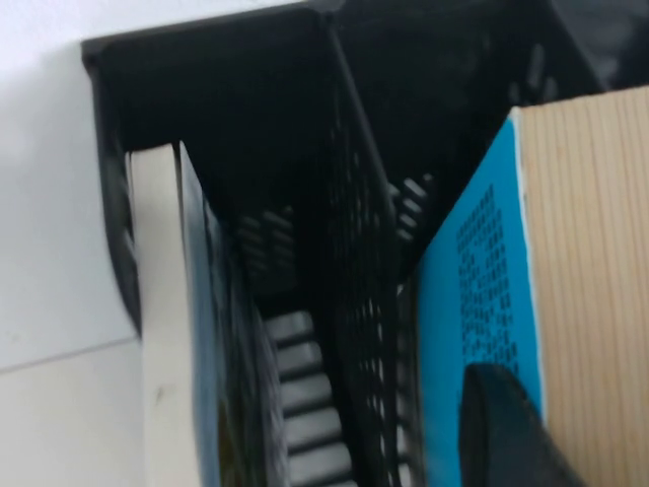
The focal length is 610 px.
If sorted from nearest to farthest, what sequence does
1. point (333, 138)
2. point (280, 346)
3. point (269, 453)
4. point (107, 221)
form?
point (107, 221) < point (333, 138) < point (269, 453) < point (280, 346)

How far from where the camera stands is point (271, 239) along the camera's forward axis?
33.9 cm

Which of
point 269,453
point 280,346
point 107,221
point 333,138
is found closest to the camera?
point 107,221

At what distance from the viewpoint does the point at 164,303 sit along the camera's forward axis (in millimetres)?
183

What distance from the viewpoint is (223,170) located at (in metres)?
0.269

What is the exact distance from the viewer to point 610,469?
9.0cm

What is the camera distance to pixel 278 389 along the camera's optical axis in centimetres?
39.3

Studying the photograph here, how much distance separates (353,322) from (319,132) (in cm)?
9.2

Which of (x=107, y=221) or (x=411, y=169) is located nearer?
(x=107, y=221)

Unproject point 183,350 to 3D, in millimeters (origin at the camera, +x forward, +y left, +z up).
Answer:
(177, 40, -28)

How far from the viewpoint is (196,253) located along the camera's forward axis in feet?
0.672

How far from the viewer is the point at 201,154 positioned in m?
0.254

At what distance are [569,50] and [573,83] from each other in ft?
0.037

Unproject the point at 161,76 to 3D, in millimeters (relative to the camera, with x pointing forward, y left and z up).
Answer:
(211, 54, 60)

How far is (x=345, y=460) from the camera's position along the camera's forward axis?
377mm

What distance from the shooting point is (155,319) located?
180mm

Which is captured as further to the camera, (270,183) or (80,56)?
(270,183)

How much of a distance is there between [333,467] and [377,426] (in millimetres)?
89

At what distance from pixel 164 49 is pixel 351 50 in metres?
0.067

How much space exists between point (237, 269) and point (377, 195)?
14.8cm

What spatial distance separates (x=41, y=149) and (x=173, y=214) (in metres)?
0.079

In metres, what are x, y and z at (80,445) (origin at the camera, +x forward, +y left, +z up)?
(0.434, 0.168, -0.137)

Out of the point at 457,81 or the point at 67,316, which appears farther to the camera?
the point at 67,316
